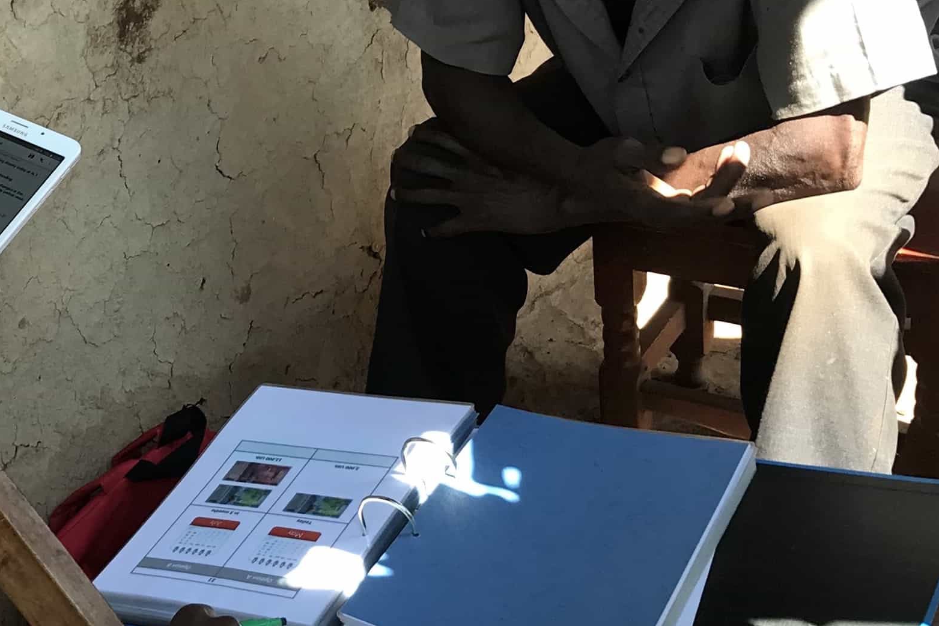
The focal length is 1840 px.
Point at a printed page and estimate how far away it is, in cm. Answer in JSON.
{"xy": [276, 508], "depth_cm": 139.1}
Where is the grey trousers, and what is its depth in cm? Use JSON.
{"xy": [784, 303], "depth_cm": 161.6}
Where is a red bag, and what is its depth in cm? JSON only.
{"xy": [103, 539], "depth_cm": 159.4}
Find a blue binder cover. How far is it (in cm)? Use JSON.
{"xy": [559, 550], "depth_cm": 130.2}
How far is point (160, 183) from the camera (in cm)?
172.1
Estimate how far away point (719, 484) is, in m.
1.322
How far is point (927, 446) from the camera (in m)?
1.847
